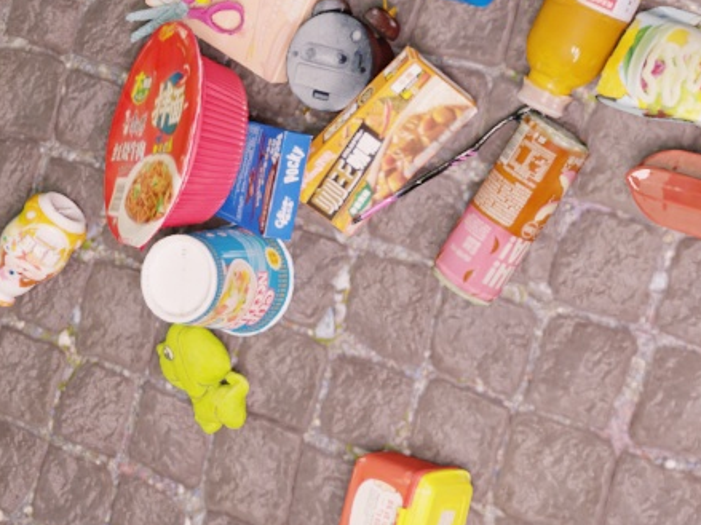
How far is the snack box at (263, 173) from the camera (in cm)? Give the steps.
Opposite edges: (281, 127), (250, 232)
Real span ≈ 8.9 cm
Span in pixels = sqrt((281 - 250)^2 + (232 - 127)^2) = 109 px
Focal length ≈ 1470 px
Depth = focal length * real span / span in pixels = 1470 * 8.9 / 109 = 120.0 cm
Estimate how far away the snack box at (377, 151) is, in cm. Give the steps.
Opposite edges: (311, 208), (445, 74)
Real span ≈ 15.2 cm
Span in pixels = sqrt((445 - 311)^2 + (208 - 74)^2) = 190 px
Depth = focal length * real span / span in pixels = 1470 * 15.2 / 190 = 117.6 cm
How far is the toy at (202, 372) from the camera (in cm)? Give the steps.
Opposite edges: (169, 327), (240, 427)
Real span ≈ 10.4 cm
Span in pixels = sqrt((240 - 169)^2 + (427 - 327)^2) = 123 px
Depth = focal length * real span / span in pixels = 1470 * 10.4 / 123 = 124.3 cm
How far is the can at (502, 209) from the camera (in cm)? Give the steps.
Opposite edges: (562, 127), (456, 293)
Real span ≈ 15.2 cm
Span in pixels = sqrt((562 - 456)^2 + (293 - 127)^2) = 197 px
Depth = focal length * real span / span in pixels = 1470 * 15.2 / 197 = 113.4 cm
